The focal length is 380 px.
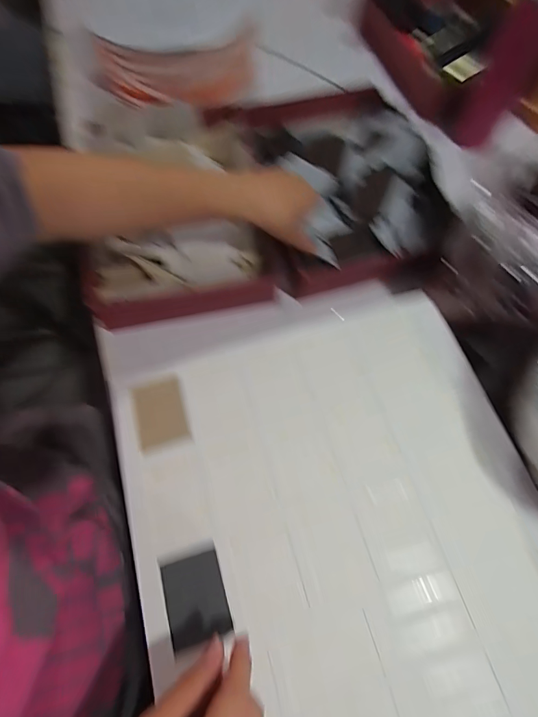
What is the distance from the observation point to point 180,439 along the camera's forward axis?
359 mm

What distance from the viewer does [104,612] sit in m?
0.332

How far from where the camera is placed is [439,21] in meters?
0.607

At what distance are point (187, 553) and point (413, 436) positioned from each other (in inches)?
8.72

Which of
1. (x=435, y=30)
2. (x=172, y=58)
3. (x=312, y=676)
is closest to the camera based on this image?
(x=312, y=676)

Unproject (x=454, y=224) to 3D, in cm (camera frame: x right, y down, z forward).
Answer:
(19.8, -14.3, 40.2)

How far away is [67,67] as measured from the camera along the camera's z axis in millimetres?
686

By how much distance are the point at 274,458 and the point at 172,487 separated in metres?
0.094

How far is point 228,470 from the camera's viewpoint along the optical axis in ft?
1.153

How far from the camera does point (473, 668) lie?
28.3 cm

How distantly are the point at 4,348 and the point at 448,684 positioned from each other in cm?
134.7

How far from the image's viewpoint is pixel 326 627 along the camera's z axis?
0.313 meters

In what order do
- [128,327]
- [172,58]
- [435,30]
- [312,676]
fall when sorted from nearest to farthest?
[312,676]
[128,327]
[172,58]
[435,30]

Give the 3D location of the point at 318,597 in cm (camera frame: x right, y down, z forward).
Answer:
(4.3, 20.1, 32.4)

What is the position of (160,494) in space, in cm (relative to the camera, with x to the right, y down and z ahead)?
(-9.5, 12.0, 34.4)

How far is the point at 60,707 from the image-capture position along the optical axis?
28.2 cm

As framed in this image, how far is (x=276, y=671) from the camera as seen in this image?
30.2cm

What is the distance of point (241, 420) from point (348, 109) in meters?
0.479

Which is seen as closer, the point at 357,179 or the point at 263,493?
the point at 263,493

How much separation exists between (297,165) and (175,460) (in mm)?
387

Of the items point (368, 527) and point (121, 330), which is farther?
point (121, 330)

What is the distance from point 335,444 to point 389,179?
0.332 m

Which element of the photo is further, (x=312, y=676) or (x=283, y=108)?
(x=283, y=108)
